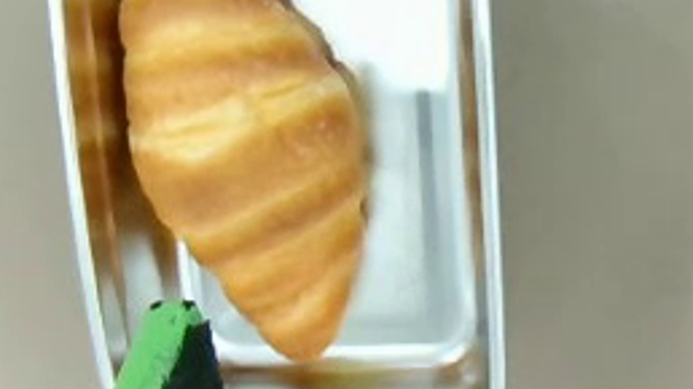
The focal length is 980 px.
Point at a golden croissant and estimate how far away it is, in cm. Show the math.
Pixel: (245, 122)
Opposite edges: (132, 153), (360, 133)
Size in the image = √((360 − 132)² + (153 − 133)²) = 229 px
Physical size ≈ 7.0 cm
Distance from the camera = focal length × physical size ÷ size in the image = 980 × 7.0 ÷ 229 = 30.0 cm
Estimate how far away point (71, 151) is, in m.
0.27
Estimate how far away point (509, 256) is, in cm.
32.8
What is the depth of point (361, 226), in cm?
31.2
